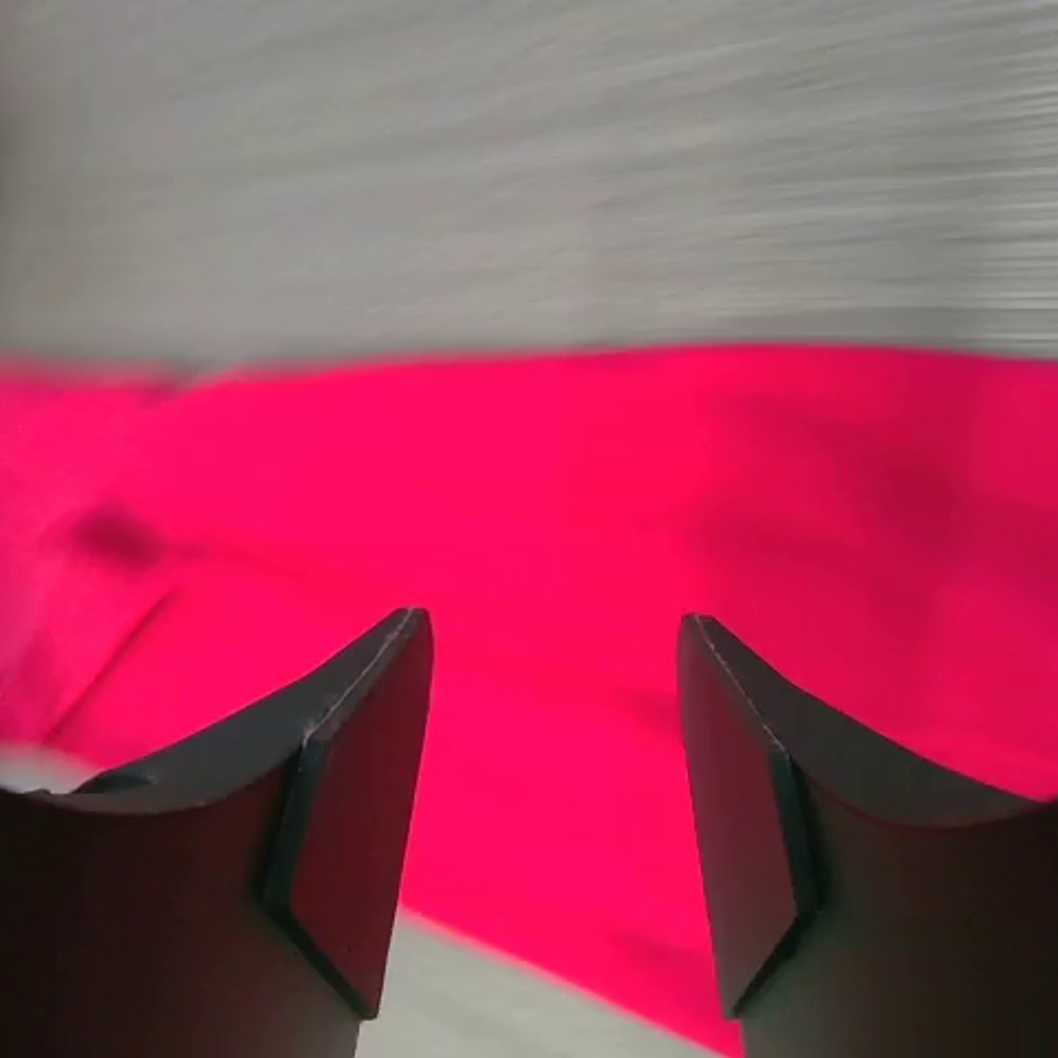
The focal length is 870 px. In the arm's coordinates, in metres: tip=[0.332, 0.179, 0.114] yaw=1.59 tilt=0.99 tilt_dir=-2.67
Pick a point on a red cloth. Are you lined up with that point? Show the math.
Red cloth: pixel (999, 556)
Going straight down, the gripper lands at: (751, 590)
Error right in the image ≈ 0.059 m
Error up in the image ≈ 0.012 m
Image right, in the arm's axes = (cos(yaw), sin(yaw)) = (cos(1.59), sin(1.59)) = (-0.019, 1.000)
Image up, in the arm's axes = (-sin(yaw), cos(yaw)) = (-1.000, -0.019)
Move = error right · image right + error up · image up = 0.059 · (-0.019, 1.000) + 0.012 · (-1.000, -0.019) = (-0.013, 0.059) m
New position = tip + move = (0.332, 0.179) + (-0.013, 0.059) = (0.319, 0.238) m
Length of the move = √((-0.013)² + 0.059²) = 0.060 m
Lined up (within 0.02 m)? 0.060 ≥ 0.02, so no
